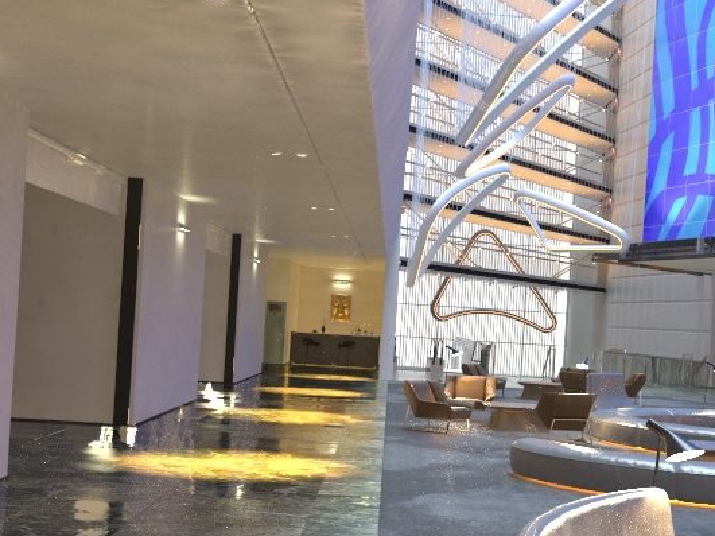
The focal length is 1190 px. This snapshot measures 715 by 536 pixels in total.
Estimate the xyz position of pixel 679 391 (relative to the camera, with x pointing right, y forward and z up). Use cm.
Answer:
(998, 3634, -382)

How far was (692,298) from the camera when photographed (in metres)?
48.8

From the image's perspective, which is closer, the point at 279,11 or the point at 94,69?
the point at 279,11

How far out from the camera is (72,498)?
10323 millimetres

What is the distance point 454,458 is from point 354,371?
22.8 metres

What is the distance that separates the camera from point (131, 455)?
13450 mm

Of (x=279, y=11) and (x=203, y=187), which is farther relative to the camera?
(x=203, y=187)

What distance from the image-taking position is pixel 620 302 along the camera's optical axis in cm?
5857

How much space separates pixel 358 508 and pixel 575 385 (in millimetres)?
16131

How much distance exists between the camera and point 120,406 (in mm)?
16686

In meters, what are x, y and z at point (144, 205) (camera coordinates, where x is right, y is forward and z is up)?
(-2.93, 16.83, 0.86)

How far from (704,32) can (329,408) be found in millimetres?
23731

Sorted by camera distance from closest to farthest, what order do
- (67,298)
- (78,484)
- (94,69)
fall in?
1. (94,69)
2. (78,484)
3. (67,298)

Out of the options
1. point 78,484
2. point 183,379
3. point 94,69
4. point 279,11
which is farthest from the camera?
point 183,379

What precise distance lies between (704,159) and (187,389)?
924 inches

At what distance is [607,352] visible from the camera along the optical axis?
59.8m

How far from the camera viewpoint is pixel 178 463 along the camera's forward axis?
42.5 feet

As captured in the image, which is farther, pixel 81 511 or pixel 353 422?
pixel 353 422

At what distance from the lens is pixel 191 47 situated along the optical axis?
8.28 m

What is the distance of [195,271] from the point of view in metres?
21.3

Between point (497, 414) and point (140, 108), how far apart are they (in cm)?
999

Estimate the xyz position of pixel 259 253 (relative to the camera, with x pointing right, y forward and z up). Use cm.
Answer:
(-250, 3082, 35)

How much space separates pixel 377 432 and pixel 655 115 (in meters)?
27.7
